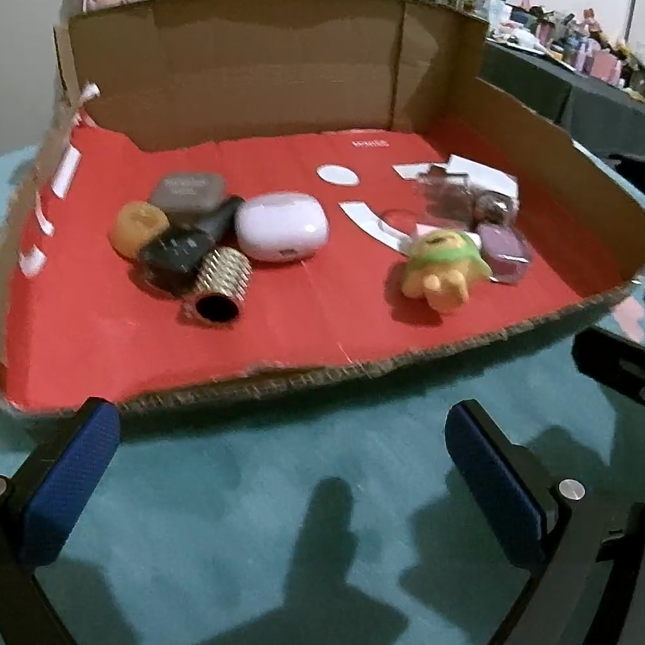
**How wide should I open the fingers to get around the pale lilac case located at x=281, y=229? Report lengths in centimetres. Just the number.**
5.2

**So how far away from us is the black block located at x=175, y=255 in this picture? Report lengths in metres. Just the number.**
0.201

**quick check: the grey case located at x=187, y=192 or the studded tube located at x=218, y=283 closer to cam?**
studded tube

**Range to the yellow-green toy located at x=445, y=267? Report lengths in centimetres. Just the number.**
18.5

